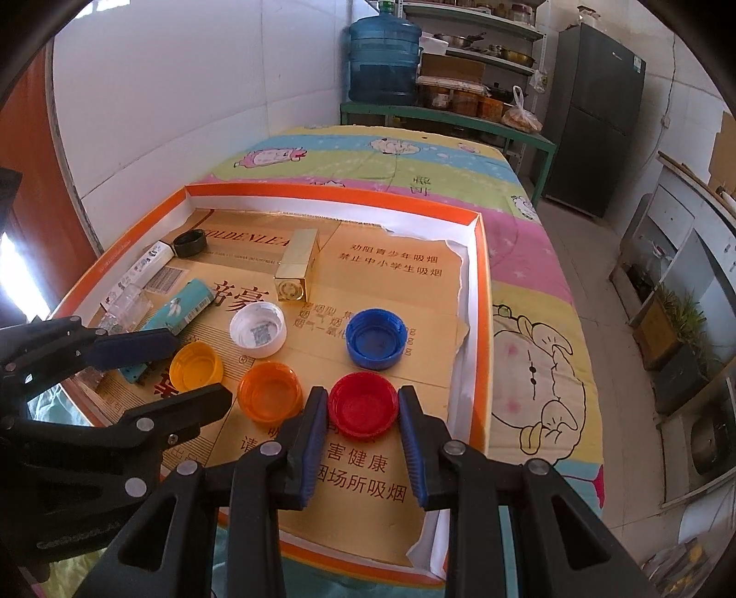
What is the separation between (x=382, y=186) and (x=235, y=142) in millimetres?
349

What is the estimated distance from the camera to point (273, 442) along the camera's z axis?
0.081 m

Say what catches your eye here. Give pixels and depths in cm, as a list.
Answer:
- blue cap (376,338): 14.7 cm
- shallow orange-rimmed cardboard tray (331,196): 21.8 cm
- white cap (258,329): 14.6 cm
- pastel cartoon cloth (405,166): 34.4 cm
- darker orange cap (270,391): 12.7 cm
- red cap (364,404): 12.4 cm

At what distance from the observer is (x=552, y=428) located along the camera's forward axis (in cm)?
12.1

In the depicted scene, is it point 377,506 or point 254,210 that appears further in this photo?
point 254,210

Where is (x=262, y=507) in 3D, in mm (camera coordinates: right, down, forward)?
(-25, 46, 55)

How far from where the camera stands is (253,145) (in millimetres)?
453

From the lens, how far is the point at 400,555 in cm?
8.5

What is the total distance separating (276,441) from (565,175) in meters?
2.200

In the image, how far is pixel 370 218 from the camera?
222 millimetres

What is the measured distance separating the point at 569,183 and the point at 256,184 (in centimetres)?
212.9

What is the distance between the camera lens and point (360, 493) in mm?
104

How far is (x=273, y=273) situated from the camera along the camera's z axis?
183mm

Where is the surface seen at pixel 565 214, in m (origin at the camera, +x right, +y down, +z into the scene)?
(1.388, -0.743, 1.490)

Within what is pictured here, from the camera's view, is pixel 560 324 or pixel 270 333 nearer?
pixel 270 333

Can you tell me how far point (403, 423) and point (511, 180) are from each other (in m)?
0.419

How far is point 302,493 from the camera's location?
0.067m
